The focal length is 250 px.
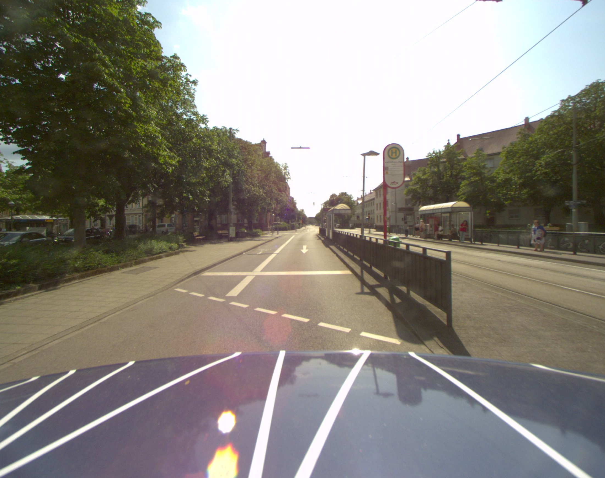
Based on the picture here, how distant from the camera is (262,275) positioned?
840 cm

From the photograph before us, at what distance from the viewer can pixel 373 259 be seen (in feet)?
24.7

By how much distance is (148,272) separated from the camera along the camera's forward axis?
8.30 m

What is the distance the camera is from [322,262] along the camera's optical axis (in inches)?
426

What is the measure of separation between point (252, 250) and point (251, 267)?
6.50 metres

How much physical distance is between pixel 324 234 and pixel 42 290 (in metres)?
22.9

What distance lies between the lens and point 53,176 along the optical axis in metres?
7.93

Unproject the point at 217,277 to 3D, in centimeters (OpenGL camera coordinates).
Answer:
(-284, -126, -817)

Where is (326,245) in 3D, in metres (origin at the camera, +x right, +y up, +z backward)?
(1.61, -0.44, -18.01)

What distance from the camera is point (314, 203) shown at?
5608cm

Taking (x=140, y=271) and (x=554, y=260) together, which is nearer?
(x=140, y=271)

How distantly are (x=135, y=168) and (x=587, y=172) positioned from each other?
3195 centimetres

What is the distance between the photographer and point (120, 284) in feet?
22.4

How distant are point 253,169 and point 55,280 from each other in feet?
68.8

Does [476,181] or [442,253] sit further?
[476,181]

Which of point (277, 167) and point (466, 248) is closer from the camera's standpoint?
point (466, 248)

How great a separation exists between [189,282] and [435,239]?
20.6 m

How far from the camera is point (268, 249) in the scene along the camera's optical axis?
57.0 ft

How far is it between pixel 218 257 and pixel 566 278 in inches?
494

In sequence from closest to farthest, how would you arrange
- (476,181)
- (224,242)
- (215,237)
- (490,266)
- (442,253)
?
(490,266) → (442,253) → (224,242) → (215,237) → (476,181)

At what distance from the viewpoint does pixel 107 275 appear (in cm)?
739

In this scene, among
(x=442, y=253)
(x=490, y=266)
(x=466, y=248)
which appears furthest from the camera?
(x=466, y=248)

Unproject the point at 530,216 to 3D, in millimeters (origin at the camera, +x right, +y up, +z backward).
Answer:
(35729, 3750, -42573)
